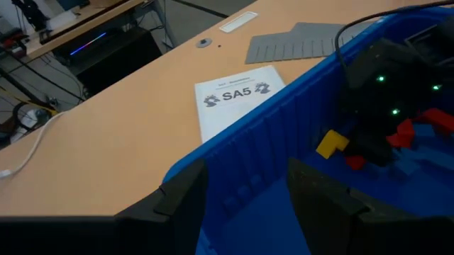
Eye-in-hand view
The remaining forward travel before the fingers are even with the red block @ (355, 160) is thirty-two centimetres.
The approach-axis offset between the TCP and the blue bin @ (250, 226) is twenty-five centimetres.
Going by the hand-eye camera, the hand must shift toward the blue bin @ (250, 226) down.
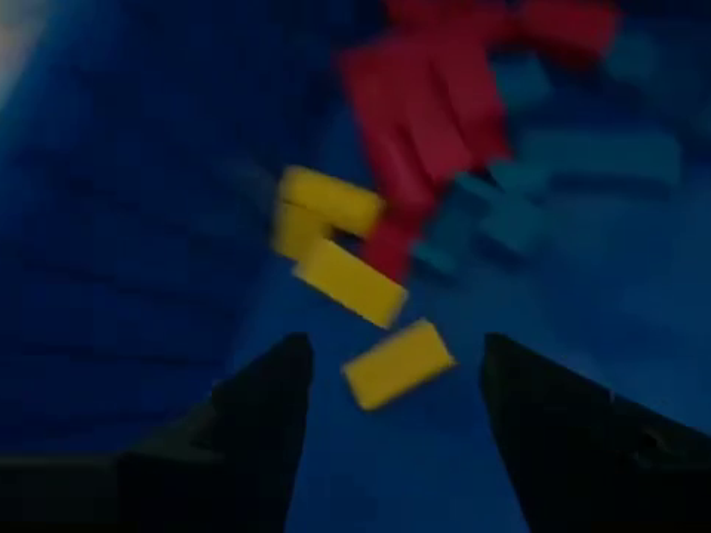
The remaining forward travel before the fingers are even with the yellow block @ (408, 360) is sixteen centimetres.
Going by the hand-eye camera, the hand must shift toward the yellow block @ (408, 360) down.
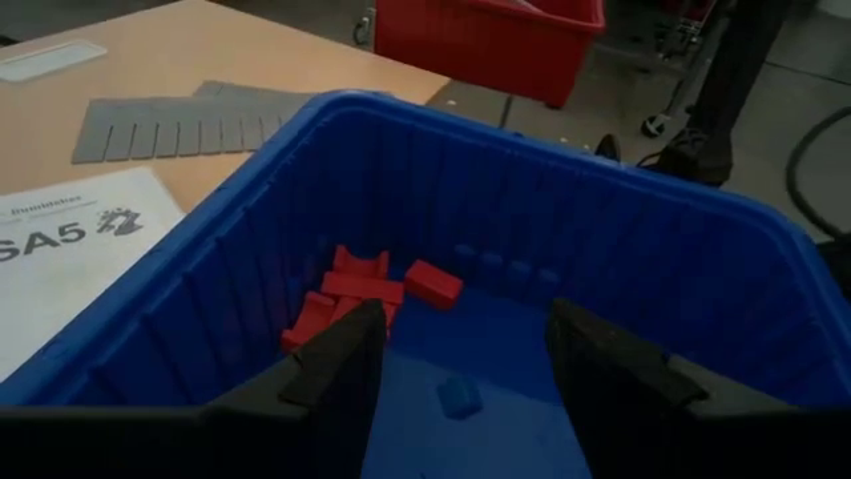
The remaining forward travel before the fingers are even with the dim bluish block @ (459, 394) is twenty-five centimetres.
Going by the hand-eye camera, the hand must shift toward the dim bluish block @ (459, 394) down.
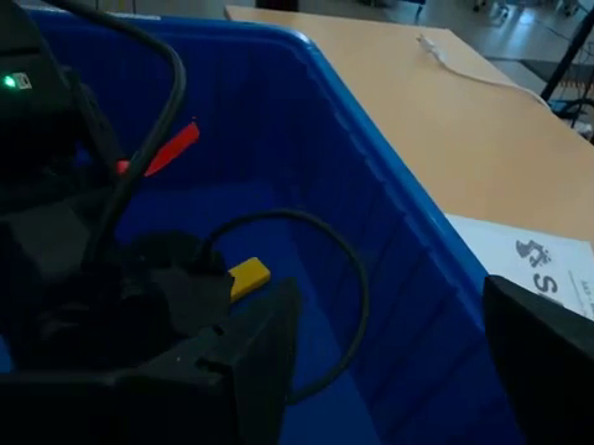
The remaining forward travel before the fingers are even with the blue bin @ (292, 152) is thirty-six centimetres.
